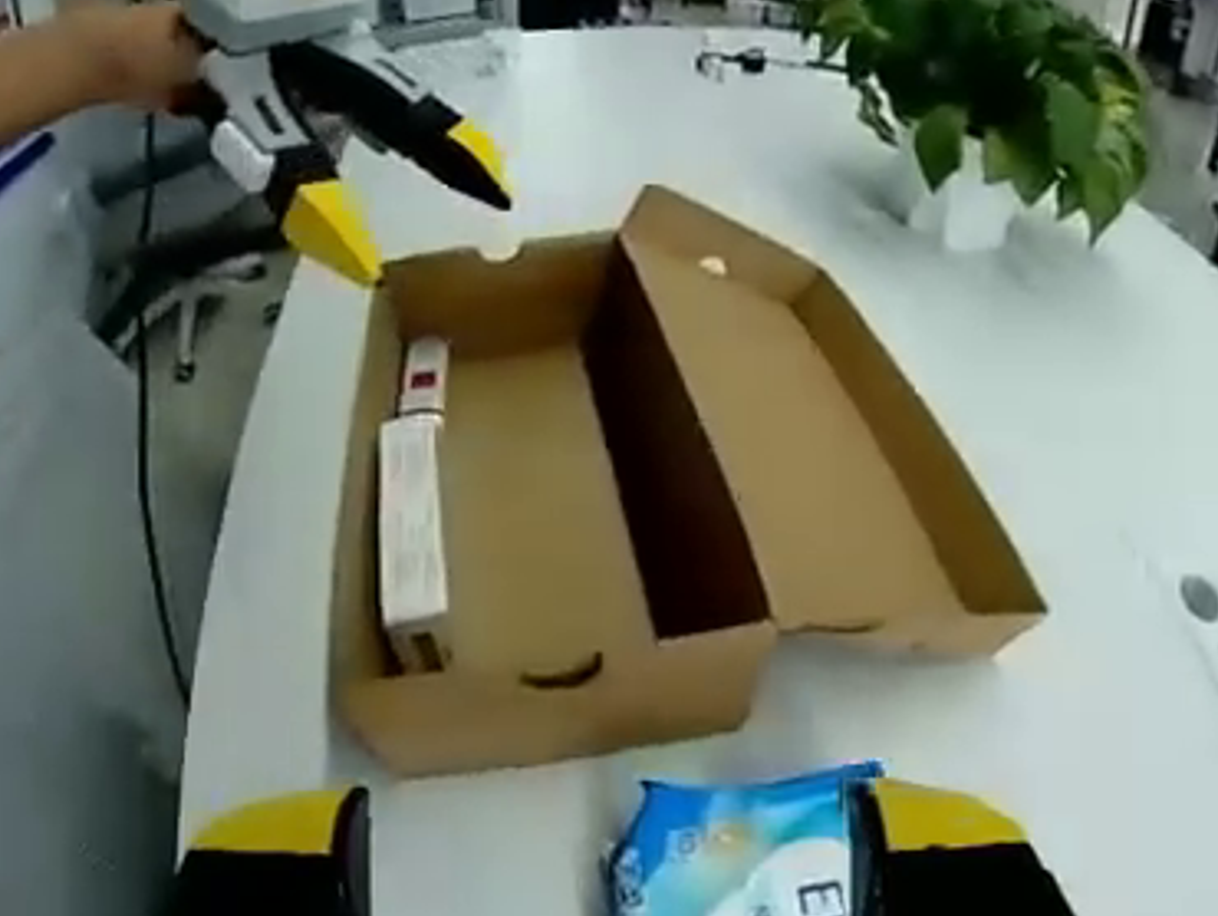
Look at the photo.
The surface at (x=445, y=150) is 183 mm above the table.
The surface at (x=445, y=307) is 53 mm above the table.
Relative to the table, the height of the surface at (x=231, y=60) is 253 mm.
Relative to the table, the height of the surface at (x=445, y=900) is 0 mm.
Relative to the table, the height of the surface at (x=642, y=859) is 39 mm.
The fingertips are 160 mm off the table.
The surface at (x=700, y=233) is 83 mm above the table.
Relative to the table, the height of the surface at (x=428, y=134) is 192 mm.
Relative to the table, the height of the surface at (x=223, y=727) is 0 mm.
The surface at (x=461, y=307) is 51 mm above the table.
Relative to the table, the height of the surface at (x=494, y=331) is 29 mm.
